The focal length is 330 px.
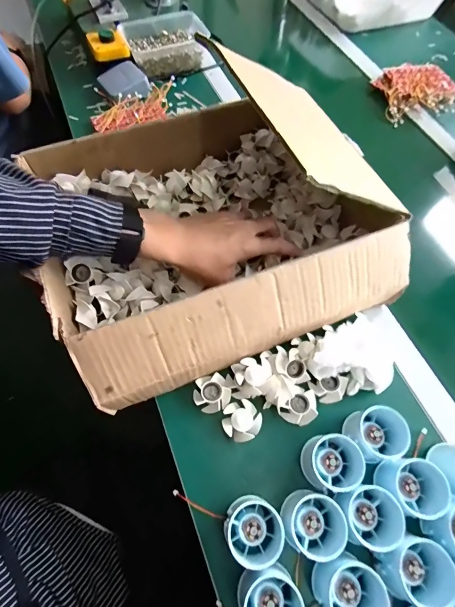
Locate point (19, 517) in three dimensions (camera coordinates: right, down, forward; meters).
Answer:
(-0.270, 0.278, 0.434)

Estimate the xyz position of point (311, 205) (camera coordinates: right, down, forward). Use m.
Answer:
(0.124, -0.145, 0.493)

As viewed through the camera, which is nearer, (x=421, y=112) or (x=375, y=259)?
(x=375, y=259)

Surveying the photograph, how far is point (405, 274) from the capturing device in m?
0.41

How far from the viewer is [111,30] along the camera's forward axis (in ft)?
2.21

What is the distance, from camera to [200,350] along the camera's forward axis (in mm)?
358

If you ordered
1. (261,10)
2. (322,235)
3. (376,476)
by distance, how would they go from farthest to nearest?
(261,10) → (322,235) → (376,476)

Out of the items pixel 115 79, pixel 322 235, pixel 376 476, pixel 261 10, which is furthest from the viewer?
pixel 261 10

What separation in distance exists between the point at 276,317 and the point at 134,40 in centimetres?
72.1

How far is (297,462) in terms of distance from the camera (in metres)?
0.37

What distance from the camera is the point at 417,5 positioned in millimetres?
863

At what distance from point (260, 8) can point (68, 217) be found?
1.45 m

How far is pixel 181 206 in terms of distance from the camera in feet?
1.61

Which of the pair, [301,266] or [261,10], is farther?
[261,10]

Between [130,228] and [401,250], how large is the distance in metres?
0.31

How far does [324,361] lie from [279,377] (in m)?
0.06

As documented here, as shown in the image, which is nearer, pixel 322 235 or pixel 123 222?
pixel 123 222

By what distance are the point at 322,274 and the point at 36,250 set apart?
11.36 inches

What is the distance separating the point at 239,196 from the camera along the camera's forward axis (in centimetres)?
52.4

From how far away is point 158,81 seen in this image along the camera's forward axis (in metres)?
0.72

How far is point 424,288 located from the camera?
34.27 inches

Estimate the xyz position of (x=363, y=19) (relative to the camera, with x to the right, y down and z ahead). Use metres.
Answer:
(0.336, -0.699, 0.823)

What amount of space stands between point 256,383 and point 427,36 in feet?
3.51
